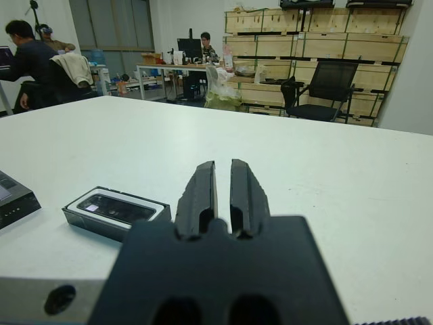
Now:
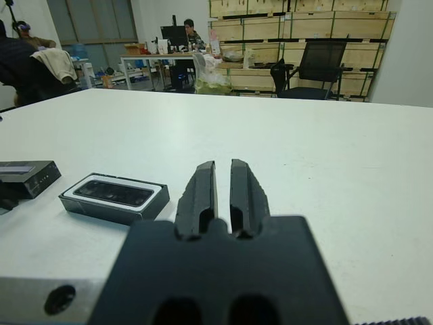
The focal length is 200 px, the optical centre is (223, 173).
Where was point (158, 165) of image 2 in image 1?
[163, 181]
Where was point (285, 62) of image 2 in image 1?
[296, 80]
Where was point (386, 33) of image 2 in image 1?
[398, 57]
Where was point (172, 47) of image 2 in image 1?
[186, 59]
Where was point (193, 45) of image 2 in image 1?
[207, 57]
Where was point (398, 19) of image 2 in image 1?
[411, 43]
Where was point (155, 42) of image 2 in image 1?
[171, 53]
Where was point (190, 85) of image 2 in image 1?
[201, 96]
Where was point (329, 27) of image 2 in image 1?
[342, 48]
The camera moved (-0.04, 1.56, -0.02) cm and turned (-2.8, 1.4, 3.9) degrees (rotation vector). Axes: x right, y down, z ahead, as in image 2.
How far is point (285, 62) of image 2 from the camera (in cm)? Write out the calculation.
In image 1: (296, 80)
Lens distortion: small
Corrected for the turn = (296, 80) rotated by (2.8, -1.4, -3.9) degrees = (285, 64)
Shift in y = 64 - 62 = 2 px, too small to triangulate
Depth: about 261.0 cm
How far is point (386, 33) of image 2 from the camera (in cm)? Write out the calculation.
In image 1: (398, 57)
Lens distortion: too large to triangulate
Depth: about 205.8 cm
